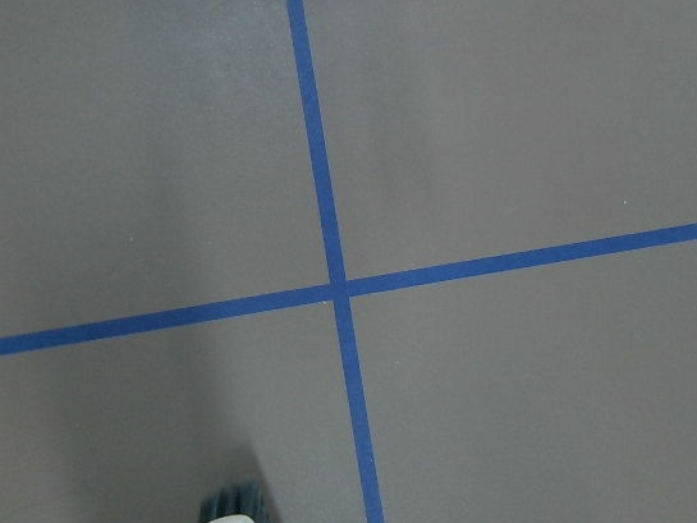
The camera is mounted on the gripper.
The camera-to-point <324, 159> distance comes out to 35.2 cm.
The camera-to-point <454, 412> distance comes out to 35.7 cm.
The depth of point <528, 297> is 36.1 cm.
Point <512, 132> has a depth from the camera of 36.2 cm.
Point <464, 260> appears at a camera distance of 35.8 cm.
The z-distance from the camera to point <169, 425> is 34.4 cm.
